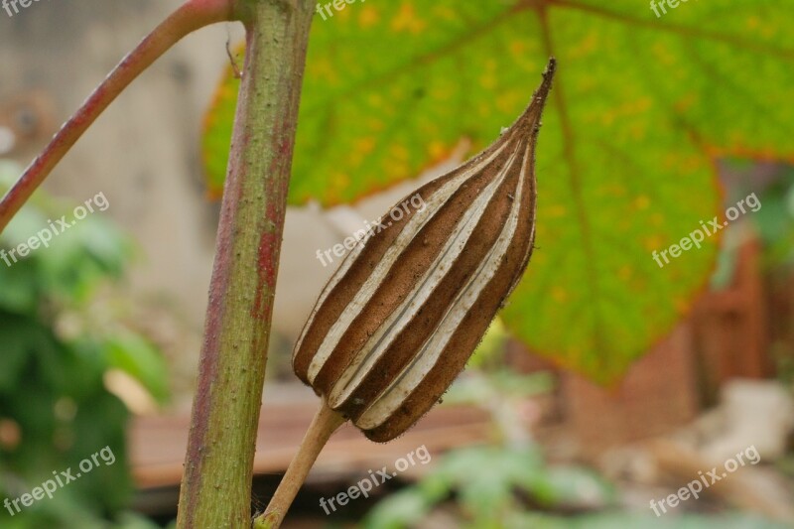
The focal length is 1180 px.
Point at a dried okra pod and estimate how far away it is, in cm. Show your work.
Location: (424, 289)
Edges: (337, 411), (552, 60)
Size in the image = sqrt((552 - 337)**2 + (411 - 60)**2) = 412 px
True size ~ 10.0 cm
Distance from the camera = focal length * true size / size in the image = 1180 * 10.0 / 412 = 28.6 cm
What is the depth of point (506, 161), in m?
0.302
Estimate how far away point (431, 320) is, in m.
0.286
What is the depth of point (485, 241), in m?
0.293
